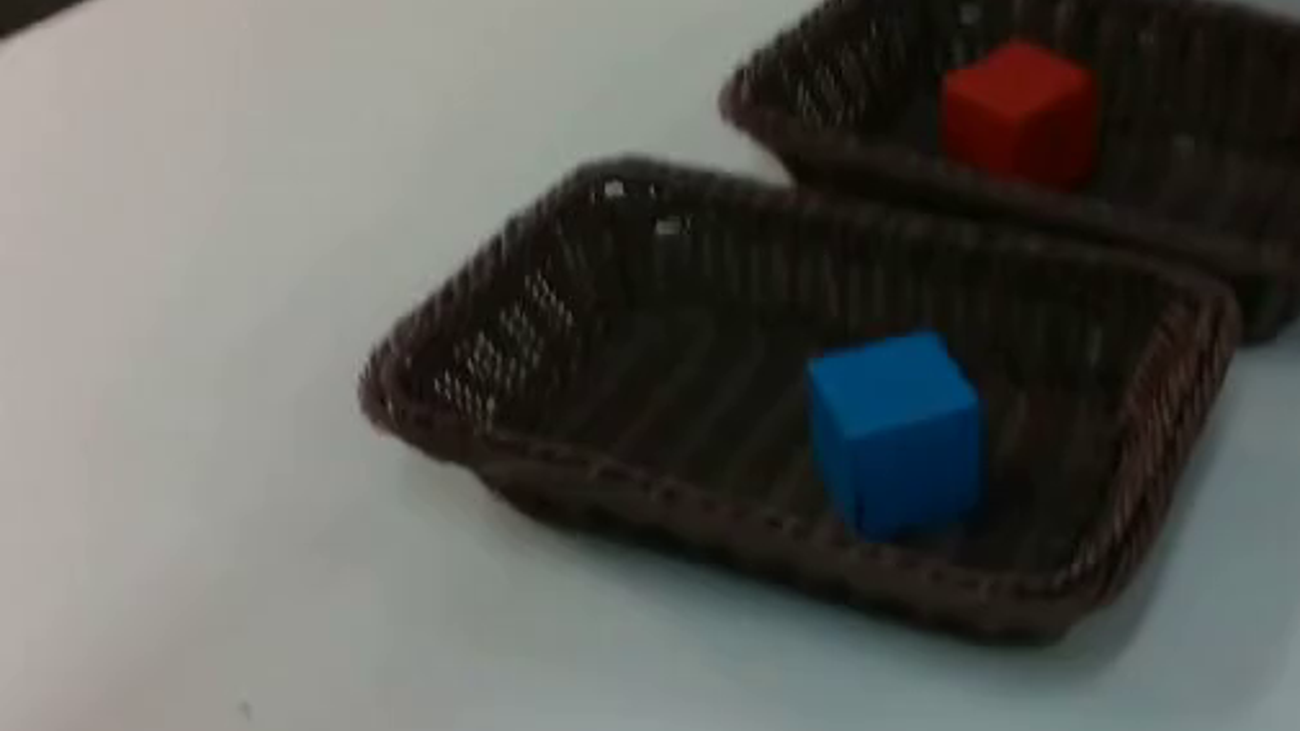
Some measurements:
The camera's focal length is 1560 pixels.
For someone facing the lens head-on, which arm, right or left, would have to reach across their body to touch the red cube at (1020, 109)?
Right.
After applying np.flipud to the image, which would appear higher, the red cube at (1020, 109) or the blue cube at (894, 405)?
The blue cube.
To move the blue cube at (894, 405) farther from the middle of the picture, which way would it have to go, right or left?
Right.
